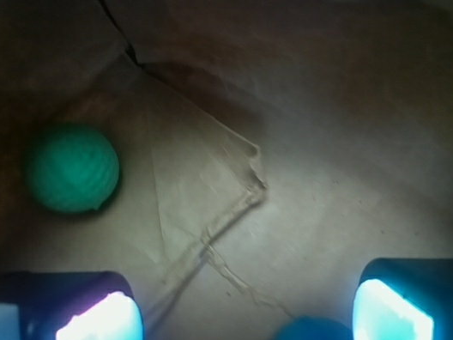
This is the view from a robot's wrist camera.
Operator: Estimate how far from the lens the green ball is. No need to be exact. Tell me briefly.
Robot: In camera coordinates, the green ball has a depth of 11 centimetres.
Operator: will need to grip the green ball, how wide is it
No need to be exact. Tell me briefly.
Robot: Edge to edge, the green ball spans 4 centimetres.
